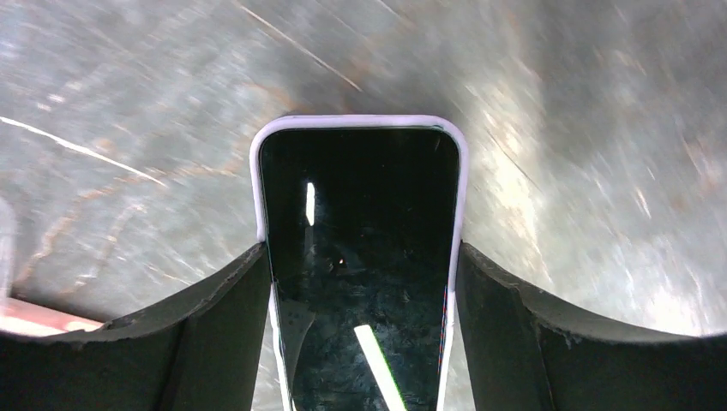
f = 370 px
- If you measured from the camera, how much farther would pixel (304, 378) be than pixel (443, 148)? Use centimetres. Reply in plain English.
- The camera's distance to pixel (304, 378) is greater than its distance to pixel (443, 148) by 3.7 cm.
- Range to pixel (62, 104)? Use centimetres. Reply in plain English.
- The distance between the lens and pixel (62, 104) is 14.4 cm.
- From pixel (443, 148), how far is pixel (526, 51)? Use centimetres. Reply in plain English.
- The actual distance between pixel (443, 148) and pixel (526, 51) is close to 4.3 cm.
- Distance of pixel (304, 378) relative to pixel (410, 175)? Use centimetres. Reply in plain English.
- In the real scene, pixel (410, 175) and pixel (304, 378) are separated by 10.8 cm, point to point.
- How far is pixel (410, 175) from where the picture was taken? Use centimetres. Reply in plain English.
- Pixel (410, 175) is at a depth of 13.7 cm.
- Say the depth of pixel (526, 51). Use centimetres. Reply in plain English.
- The z-distance from the camera to pixel (526, 51) is 12.6 cm.
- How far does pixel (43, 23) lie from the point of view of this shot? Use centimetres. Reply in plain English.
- Pixel (43, 23) appears at a camera distance of 13.4 cm.
